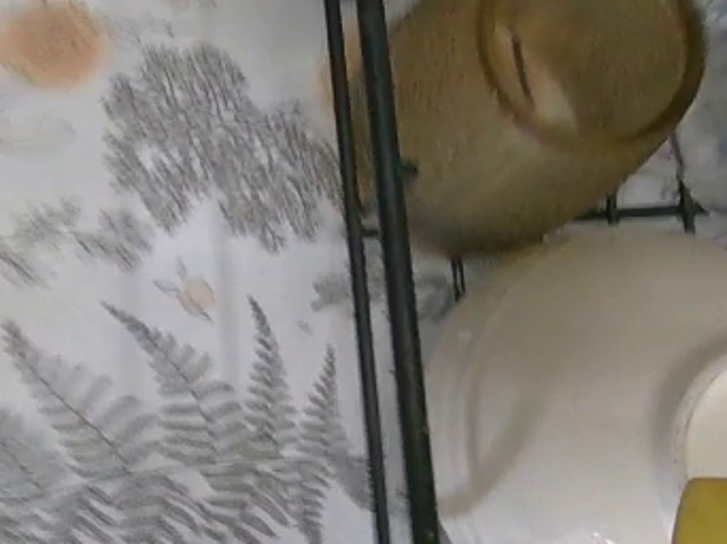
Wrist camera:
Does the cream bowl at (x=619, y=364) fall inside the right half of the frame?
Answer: yes
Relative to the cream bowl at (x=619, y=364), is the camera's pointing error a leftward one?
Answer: yes
